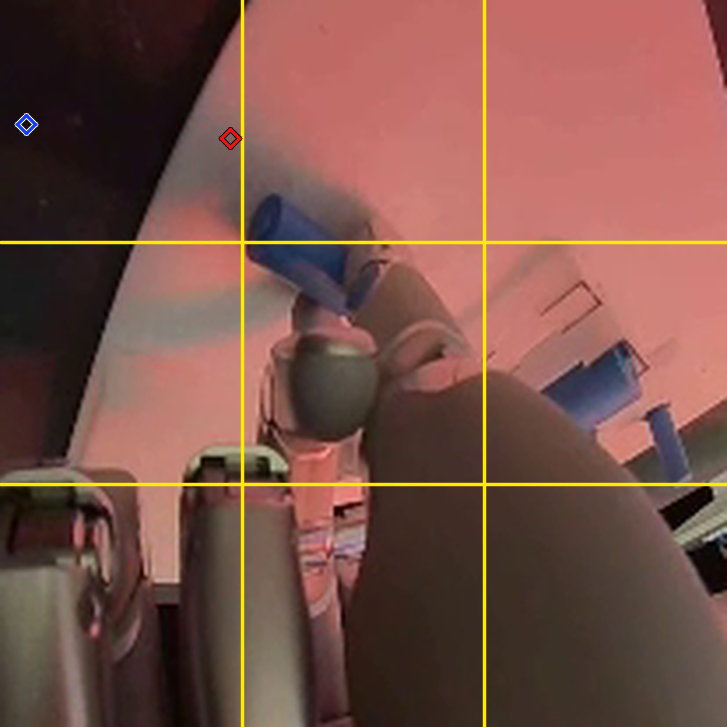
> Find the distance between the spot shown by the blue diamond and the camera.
8.7 centimeters
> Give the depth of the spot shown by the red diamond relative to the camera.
10.1 centimeters
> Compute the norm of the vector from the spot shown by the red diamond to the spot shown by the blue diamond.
4.7 centimeters
